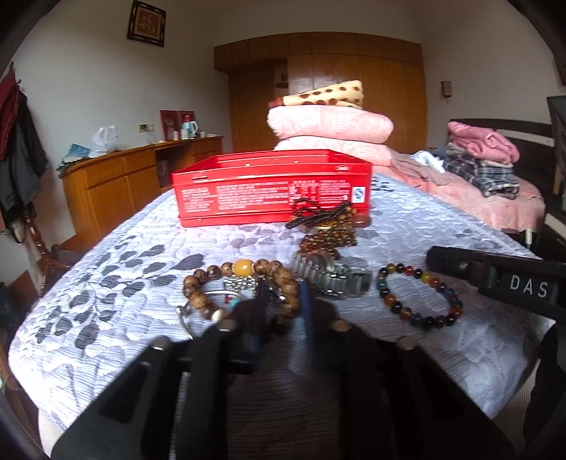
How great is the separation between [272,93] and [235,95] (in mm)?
762

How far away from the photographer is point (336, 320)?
0.270 ft

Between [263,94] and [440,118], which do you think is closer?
[440,118]

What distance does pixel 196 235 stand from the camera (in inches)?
8.82

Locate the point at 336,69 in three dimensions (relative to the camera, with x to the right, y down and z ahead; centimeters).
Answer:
(84.1, -260.9, 268.8)

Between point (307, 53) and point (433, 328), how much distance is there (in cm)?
392.1

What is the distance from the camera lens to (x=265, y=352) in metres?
0.10

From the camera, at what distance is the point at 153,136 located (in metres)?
2.01

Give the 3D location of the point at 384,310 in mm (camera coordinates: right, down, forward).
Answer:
(61, 47, 115)

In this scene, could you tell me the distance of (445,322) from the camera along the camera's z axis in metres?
0.09

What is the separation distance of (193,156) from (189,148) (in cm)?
10.2

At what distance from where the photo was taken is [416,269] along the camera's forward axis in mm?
151

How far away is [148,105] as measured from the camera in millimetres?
1814

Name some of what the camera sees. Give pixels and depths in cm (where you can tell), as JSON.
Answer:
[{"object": "silver watch", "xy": [332, 276], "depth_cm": 12.2}, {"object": "multicoloured bead bracelet", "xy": [389, 299]}, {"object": "open red tin box", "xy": [272, 187], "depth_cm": 23.5}, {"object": "wooden bead bracelet", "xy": [243, 267]}, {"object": "wooden dresser", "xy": [117, 180], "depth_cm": 122.4}]

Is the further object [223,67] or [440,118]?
[223,67]

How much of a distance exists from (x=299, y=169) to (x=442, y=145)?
329.8 cm

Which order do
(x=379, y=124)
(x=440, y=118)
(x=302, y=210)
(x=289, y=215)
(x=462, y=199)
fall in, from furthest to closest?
(x=440, y=118) → (x=379, y=124) → (x=462, y=199) → (x=289, y=215) → (x=302, y=210)

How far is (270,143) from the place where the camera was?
12.567ft
